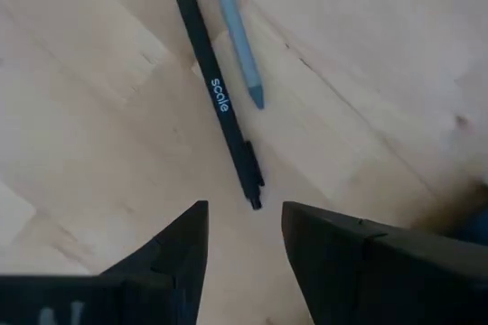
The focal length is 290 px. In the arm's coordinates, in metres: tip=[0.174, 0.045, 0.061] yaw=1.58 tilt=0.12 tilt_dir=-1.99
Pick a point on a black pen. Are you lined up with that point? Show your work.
Black pen: at (245, 162)
Where the gripper would land: (252, 156)
Offset right in the picture ≈ -0.004 m
Offset up in the picture ≈ -0.003 m
Picture right, in the arm's axes = (cos(yaw), sin(yaw)) = (cos(1.58), sin(1.58)) = (-0.009, 1.000)
Picture up, in the arm's axes = (-sin(yaw), cos(yaw)) = (-1.000, -0.009)
Move = offset right × picture right + offset up × picture up = -0.004 × (-0.009, 1.000) + (-0.003) × (-1.000, -0.009) = (0.003, -0.004) m
New position = tip + move = (0.174, 0.045) + (0.003, -0.004) = (0.177, 0.041) m
Distance to move = √(0.003² + (-0.004)²) = 0.005 m
Lined up (within 0.02 m)? 0.005 < 0.02, so yes
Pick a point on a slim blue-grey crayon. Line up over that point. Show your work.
Slim blue-grey crayon: at (251, 67)
Where the gripper would land: (252, 156)
Offset right in the picture ≈ -0.002 m
Offset up in the picture ≈ 0.051 m
Picture right, in the arm's axes = (cos(yaw), sin(yaw)) = (cos(1.58), sin(1.58)) = (-0.009, 1.000)
Picture up, in the arm's axes = (-sin(yaw), cos(yaw)) = (-1.000, -0.009)
Move = offset right × picture right + offset up × picture up = -0.002 × (-0.009, 1.000) + 0.051 × (-1.000, -0.009) = (-0.051, -0.002) m
New position = tip + move = (0.174, 0.045) + (-0.051, -0.002) = (0.123, 0.043) m
Distance to move = √((-0.051)² + (-0.002)²) = 0.051 m
Lined up to begin with (within 0.02 m)? 0.051 ≥ 0.02, so no
